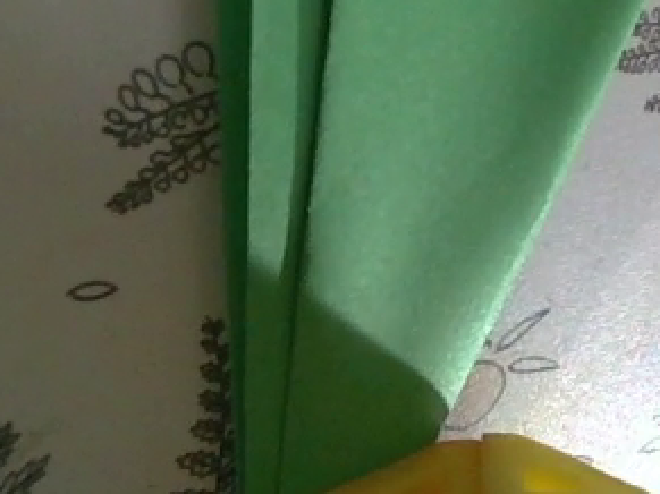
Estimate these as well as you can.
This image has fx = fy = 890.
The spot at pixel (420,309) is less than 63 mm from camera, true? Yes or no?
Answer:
no
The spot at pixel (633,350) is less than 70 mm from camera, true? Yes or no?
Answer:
no
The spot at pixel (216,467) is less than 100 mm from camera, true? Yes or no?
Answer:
yes
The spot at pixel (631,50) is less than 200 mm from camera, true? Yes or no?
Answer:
yes
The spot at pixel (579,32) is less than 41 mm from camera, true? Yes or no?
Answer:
no
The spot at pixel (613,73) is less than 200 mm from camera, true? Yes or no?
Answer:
yes
